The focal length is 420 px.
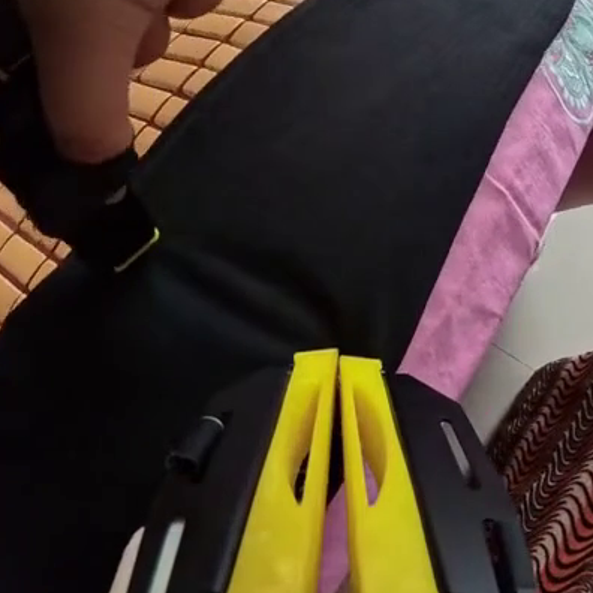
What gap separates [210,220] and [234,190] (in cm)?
1.9

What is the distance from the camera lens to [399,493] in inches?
2.95

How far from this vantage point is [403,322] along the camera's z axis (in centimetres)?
18.8

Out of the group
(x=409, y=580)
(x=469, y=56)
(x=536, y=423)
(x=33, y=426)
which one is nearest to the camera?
(x=409, y=580)

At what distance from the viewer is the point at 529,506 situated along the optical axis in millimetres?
386

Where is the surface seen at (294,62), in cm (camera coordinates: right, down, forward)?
(-0.4, -14.0, 23.4)

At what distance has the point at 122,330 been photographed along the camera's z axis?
0.630 feet

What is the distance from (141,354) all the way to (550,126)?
276 millimetres

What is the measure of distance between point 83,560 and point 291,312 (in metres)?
0.16

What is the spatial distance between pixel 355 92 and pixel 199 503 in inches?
8.67

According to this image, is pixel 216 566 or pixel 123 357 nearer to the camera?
pixel 216 566

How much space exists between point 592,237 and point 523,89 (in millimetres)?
728

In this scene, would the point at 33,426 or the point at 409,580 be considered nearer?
the point at 409,580

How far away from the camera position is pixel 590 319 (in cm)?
71.5

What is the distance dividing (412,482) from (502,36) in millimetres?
293

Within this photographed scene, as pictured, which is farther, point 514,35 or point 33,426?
point 514,35

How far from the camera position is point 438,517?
6.8 cm

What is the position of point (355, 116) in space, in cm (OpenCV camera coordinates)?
(3.0, -9.8, 21.7)

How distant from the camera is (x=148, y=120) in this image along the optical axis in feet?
0.83

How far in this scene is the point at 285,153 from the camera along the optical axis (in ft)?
0.70

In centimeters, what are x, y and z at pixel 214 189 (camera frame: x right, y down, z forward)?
(-4.1, -5.4, 21.0)

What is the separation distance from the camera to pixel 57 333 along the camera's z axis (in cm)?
19.5

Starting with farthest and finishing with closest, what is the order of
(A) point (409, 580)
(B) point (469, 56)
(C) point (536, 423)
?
(C) point (536, 423) > (B) point (469, 56) > (A) point (409, 580)
